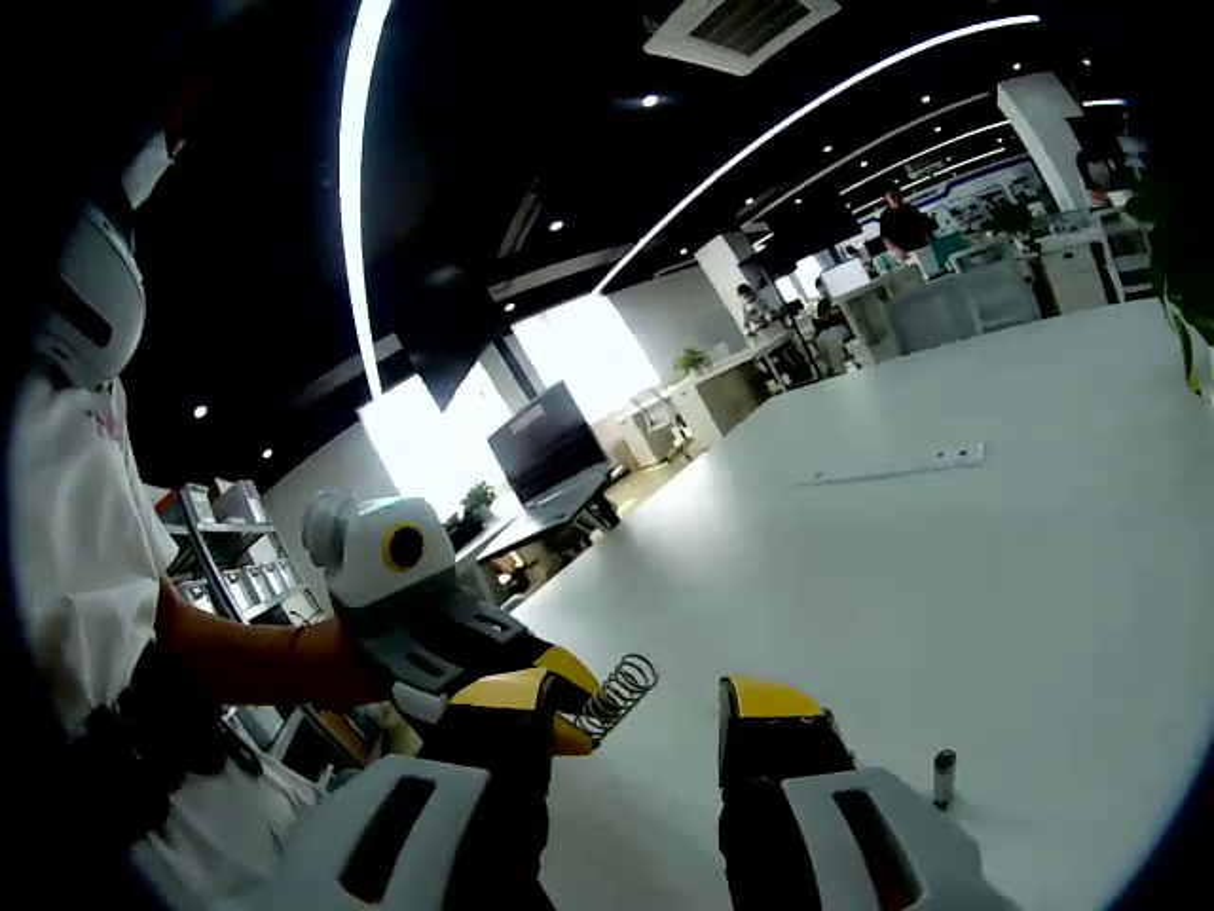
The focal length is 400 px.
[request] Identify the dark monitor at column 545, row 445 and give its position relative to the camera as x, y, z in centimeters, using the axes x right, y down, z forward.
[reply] (-20.9, -10.6, 104.1)
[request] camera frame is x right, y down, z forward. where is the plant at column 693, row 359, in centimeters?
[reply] (79.6, -146.3, 448.4)
